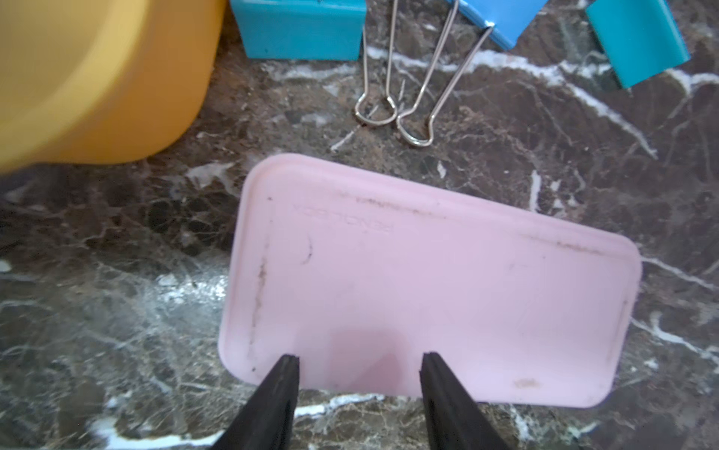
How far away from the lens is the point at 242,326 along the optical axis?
0.098m

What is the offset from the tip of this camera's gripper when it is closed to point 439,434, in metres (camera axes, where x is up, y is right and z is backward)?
(-0.012, 0.026, 0.014)

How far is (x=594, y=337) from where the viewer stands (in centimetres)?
12.9

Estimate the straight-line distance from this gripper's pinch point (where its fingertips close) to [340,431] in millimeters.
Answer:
76

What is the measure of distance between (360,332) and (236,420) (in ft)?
0.175

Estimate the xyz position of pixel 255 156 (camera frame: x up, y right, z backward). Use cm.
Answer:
(3.1, -4.8, -11.9)

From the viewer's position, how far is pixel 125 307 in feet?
0.382

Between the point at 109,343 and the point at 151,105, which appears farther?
the point at 109,343

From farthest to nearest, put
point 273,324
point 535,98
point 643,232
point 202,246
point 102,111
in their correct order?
point 643,232 → point 535,98 → point 202,246 → point 273,324 → point 102,111

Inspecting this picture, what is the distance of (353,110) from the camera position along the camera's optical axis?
125mm

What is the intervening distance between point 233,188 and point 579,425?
0.869 ft

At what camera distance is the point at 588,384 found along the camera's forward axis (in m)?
0.132

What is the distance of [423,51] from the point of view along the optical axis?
0.128 metres

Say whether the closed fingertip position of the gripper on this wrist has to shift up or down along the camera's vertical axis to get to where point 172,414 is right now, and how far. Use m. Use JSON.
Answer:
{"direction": "down", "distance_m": 0.037}

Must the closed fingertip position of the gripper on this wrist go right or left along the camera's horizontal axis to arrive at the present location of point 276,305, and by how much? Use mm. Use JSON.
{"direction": "left", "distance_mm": 32}

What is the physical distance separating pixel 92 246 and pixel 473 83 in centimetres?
19.8

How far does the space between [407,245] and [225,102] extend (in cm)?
10.1

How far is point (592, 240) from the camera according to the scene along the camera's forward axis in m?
0.124

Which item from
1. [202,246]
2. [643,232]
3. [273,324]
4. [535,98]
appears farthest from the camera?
[643,232]

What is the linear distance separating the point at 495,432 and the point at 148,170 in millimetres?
153

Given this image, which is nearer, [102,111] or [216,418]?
[102,111]

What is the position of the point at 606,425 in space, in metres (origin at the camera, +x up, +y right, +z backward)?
(-0.133, 0.179, -0.180)

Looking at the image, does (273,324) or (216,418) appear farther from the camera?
(216,418)

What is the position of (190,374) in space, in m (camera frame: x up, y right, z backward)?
(-0.069, -0.082, -0.125)

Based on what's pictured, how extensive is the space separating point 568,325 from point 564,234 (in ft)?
0.141

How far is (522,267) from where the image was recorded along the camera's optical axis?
0.385 feet

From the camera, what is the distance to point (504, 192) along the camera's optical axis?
0.145 m
